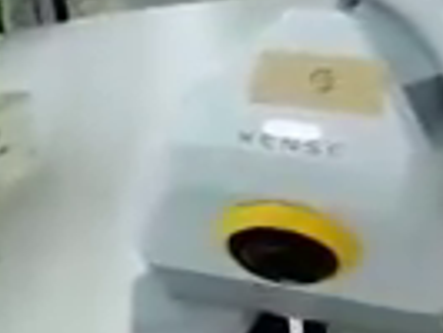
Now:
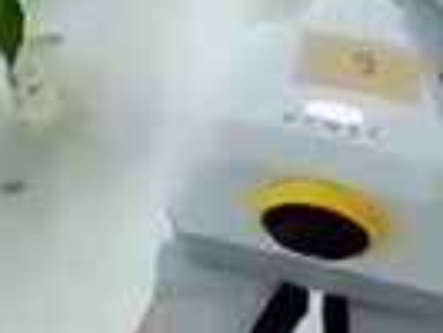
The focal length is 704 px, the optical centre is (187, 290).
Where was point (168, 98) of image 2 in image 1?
[136, 147]
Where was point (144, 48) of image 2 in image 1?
[113, 95]
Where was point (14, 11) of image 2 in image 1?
out of view
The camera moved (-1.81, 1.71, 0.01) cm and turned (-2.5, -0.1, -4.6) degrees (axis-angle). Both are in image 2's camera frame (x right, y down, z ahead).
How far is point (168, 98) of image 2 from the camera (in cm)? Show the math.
Match in image 1: (136, 147)
Lens distortion: too large to triangulate
Estimated depth: about 74.1 cm
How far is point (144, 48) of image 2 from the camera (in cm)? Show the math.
Match in image 1: (113, 95)
Lens distortion: too large to triangulate
Estimated depth: about 94.1 cm
